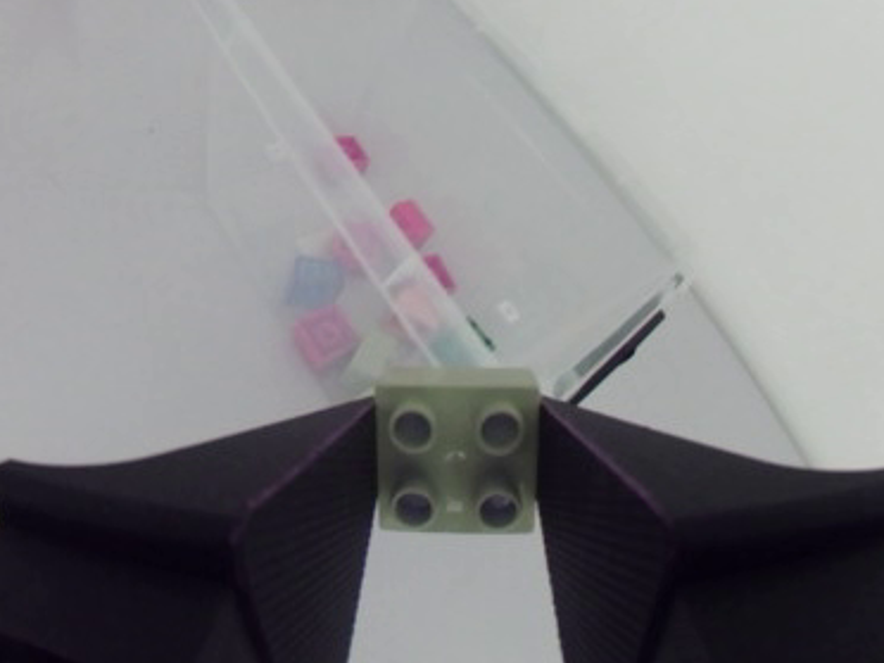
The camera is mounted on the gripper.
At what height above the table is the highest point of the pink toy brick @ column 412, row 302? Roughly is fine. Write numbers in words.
one hundred seventy-five millimetres
